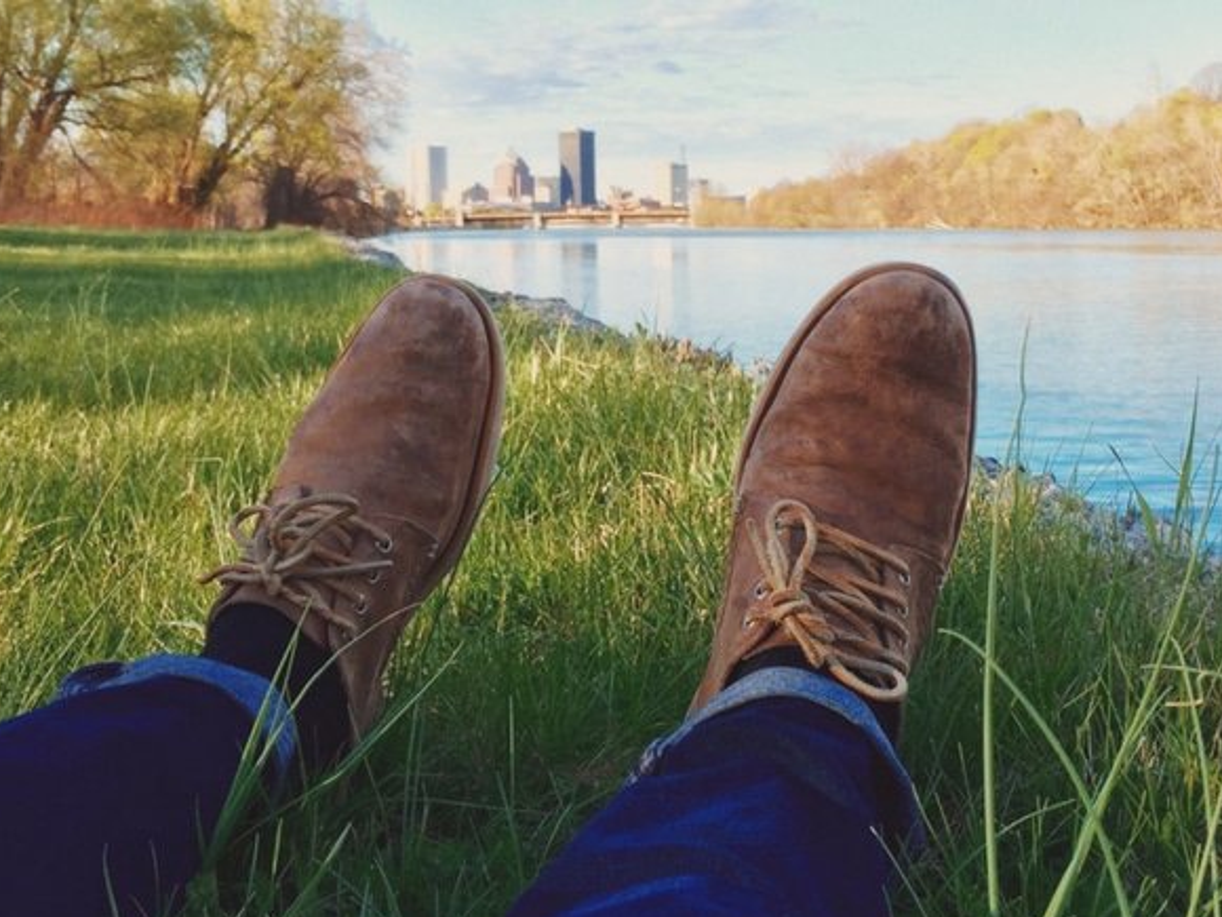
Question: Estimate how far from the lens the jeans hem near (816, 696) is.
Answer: 1.21 m

